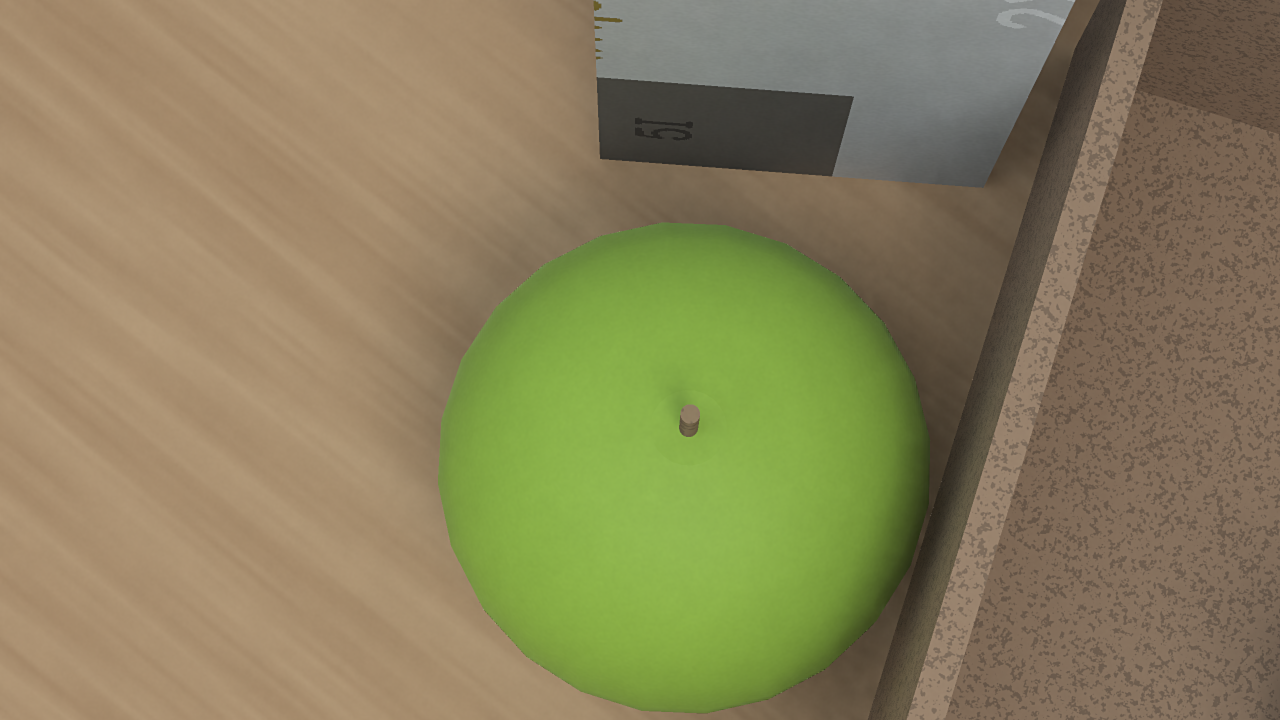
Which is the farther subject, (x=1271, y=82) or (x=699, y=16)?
(x=1271, y=82)

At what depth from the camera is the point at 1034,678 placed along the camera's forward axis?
0.411 meters

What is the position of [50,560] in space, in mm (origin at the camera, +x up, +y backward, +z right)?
(-31, -417, -90)

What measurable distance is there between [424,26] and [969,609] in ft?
0.479

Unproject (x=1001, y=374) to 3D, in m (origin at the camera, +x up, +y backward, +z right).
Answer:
(-0.002, -0.366, 0.048)

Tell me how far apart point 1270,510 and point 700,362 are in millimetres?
107

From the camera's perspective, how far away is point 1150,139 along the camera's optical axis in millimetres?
428

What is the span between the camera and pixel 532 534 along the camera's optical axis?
36.2 cm

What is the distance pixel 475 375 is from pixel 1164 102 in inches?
4.94

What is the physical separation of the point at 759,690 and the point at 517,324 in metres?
0.060

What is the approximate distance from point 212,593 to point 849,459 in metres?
0.110

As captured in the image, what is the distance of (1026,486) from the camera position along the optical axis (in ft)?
1.368

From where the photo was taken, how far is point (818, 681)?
16.30 inches

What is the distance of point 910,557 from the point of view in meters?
0.379

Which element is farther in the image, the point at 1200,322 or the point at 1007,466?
the point at 1200,322

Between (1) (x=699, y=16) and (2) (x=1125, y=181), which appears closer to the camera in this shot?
(1) (x=699, y=16)

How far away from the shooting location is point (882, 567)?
370 millimetres

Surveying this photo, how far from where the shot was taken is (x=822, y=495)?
1.180ft

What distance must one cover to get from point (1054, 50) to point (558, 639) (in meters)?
0.133

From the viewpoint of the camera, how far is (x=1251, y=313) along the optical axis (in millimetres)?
422

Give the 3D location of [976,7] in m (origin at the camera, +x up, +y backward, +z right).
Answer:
(0.044, -0.345, 0.042)
